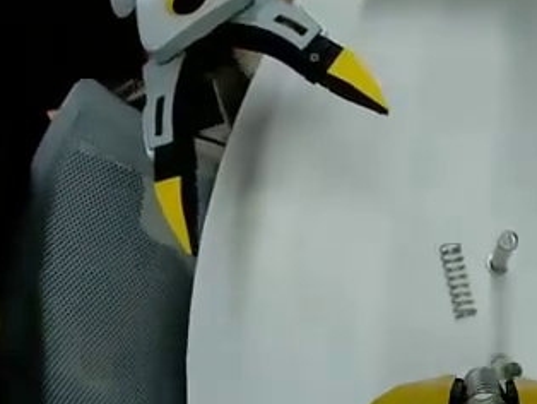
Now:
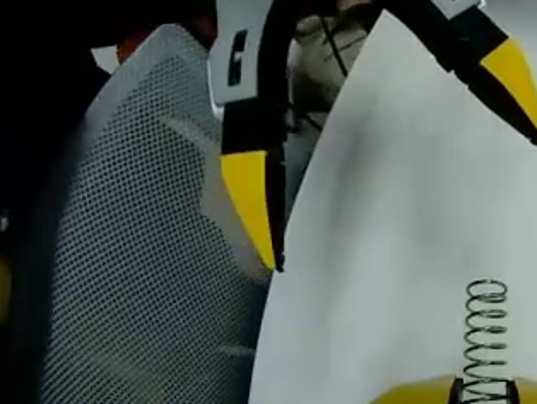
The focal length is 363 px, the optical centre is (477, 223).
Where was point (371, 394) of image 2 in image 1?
[281, 374]
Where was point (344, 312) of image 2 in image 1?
[253, 302]
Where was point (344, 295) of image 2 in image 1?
[252, 287]
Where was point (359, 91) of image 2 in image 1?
[261, 99]
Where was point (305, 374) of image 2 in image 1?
[229, 361]
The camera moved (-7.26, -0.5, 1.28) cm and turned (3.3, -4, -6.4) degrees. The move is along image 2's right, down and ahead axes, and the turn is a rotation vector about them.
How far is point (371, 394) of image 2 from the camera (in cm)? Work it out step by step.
In image 1: (281, 374)
Lens distortion: too large to triangulate
Depth by eye ≈ 21.7 cm
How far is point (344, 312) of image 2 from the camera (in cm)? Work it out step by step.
In image 1: (253, 302)
Lens distortion: too large to triangulate
Depth by eye ≈ 23.8 cm
